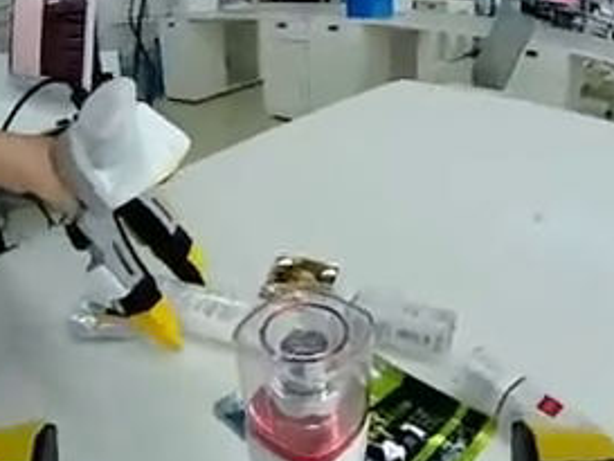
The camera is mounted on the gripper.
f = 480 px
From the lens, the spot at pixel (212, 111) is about 3.478 m away.
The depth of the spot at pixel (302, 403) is 0.147 m.
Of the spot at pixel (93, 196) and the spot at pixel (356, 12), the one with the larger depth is the spot at pixel (356, 12).
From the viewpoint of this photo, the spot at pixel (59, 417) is 0.294 m away.
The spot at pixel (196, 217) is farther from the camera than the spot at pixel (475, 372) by 0.256 m.
